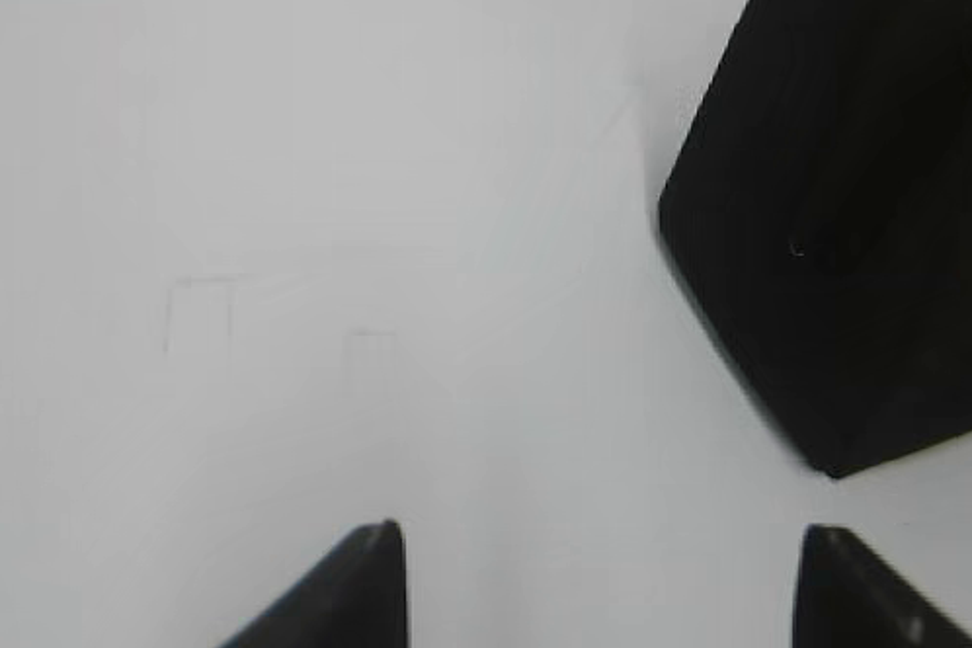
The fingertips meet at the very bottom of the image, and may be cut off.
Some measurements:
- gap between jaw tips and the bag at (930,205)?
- 9.6 inches
